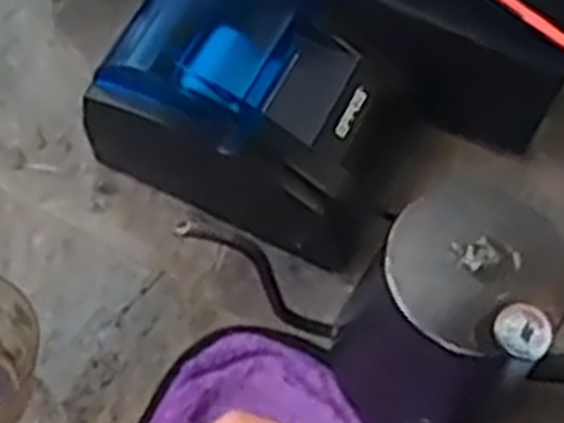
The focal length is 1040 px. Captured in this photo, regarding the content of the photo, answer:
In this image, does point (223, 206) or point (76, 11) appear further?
point (76, 11)

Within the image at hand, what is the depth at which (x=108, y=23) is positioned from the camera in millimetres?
731

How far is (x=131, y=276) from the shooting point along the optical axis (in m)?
0.625

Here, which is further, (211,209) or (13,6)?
(13,6)

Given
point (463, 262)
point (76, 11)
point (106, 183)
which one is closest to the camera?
point (463, 262)

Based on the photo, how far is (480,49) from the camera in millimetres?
622

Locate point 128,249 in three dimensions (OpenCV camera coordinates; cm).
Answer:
(-9.4, 2.4, 63.2)

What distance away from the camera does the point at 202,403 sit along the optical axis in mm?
581

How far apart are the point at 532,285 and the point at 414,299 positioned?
0.056 meters

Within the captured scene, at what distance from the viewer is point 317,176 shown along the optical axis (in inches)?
23.11

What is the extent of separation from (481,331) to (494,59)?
20.0 centimetres

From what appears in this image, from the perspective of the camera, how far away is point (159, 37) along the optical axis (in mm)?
583

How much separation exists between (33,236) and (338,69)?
213mm

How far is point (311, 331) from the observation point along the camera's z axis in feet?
1.965

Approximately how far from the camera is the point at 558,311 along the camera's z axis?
502 millimetres

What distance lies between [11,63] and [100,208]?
0.395 ft

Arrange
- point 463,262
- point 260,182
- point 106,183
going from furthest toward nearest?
point 106,183 → point 260,182 → point 463,262

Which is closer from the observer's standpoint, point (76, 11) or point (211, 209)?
point (211, 209)

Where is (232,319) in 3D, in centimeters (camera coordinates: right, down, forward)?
(-3.0, 6.4, 62.3)

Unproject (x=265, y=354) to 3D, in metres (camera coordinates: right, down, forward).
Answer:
(-0.010, 0.083, 0.606)

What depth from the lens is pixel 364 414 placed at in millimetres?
594

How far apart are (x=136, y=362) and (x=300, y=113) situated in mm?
181

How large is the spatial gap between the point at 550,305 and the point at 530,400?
0.390ft
